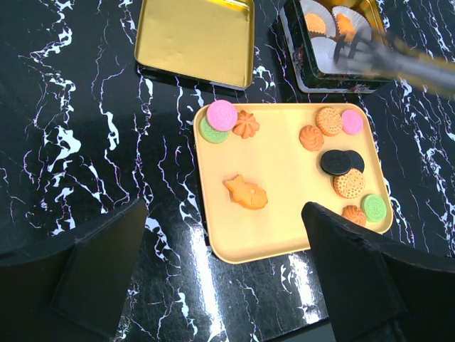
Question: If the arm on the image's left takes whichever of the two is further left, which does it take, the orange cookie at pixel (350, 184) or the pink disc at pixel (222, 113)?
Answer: the pink disc

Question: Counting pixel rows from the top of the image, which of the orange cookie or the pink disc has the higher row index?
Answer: the orange cookie

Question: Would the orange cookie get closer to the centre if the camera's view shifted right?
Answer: yes

